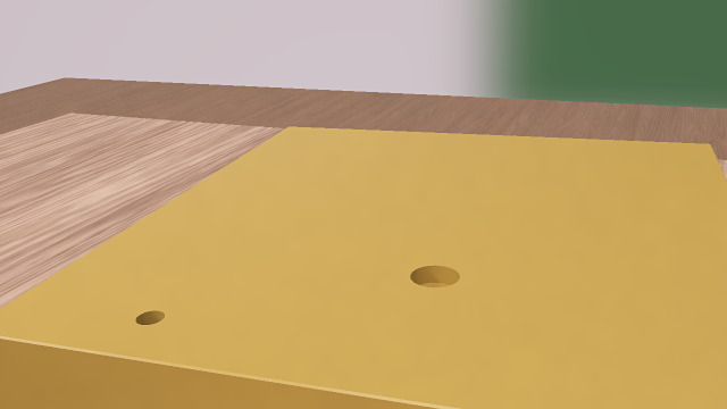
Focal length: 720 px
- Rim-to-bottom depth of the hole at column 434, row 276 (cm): 0.6 centimeters
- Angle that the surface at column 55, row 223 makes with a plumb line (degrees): 90°
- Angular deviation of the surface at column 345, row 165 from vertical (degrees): 90°
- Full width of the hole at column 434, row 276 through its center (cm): 1.4 centimeters
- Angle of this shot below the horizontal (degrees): 21°
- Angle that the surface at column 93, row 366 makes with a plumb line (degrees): 0°
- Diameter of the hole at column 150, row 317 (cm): 0.8 centimeters
